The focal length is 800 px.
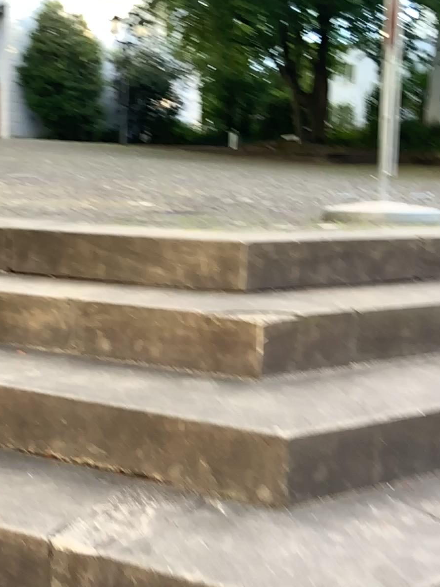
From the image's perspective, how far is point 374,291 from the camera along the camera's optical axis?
238 centimetres

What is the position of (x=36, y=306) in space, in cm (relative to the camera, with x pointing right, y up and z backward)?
(-50, -4, -215)

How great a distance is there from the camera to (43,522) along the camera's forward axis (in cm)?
139

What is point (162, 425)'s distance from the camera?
1602 mm

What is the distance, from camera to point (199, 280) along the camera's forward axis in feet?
7.46

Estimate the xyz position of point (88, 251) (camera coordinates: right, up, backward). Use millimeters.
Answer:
(-401, 130, -2413)

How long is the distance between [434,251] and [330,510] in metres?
1.50

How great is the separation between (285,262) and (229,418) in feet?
2.83

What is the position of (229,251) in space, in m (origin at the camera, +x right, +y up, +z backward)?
(0.03, 0.12, -2.32)

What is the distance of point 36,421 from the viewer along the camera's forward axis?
172cm

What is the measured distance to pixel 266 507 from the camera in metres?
1.51

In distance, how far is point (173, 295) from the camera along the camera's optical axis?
2.14 m

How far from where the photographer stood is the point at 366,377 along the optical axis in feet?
6.01

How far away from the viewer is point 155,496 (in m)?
1.53
